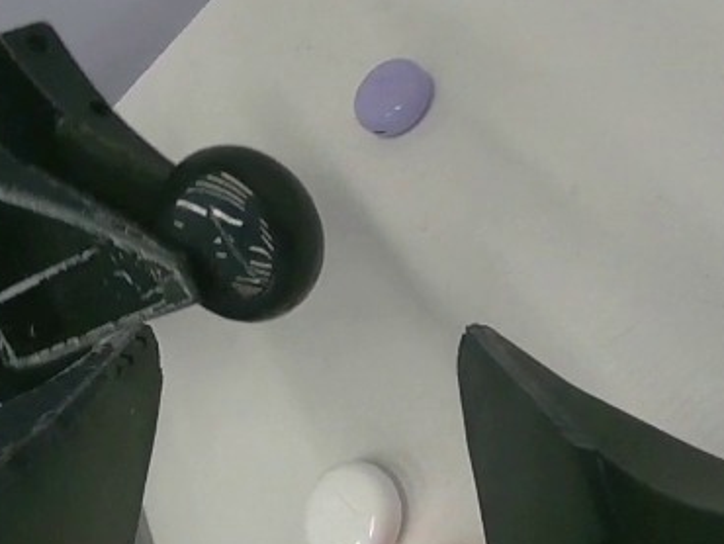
[INFO] real distance the surface at <713, 204> to the surface at <588, 292> (meters): 0.06
[INFO] true distance the surface at <699, 92> to the surface at <247, 36> (meters): 0.37
[INFO] distance camera to the surface at <634, 122> (meters): 0.37
[INFO] the surface at <588, 292> camera distance (meters): 0.35
[INFO] distance the surface at <634, 122> to the surface at <509, 409> (meters): 0.29
[INFO] the surface at <247, 36> depth (from camera) (meters): 0.61
[INFO] the surface at <378, 36> depth estimate (meters): 0.51
[INFO] foreground pick, the surface at <509, 409> vs the surface at <699, 92>: surface at <509, 409>
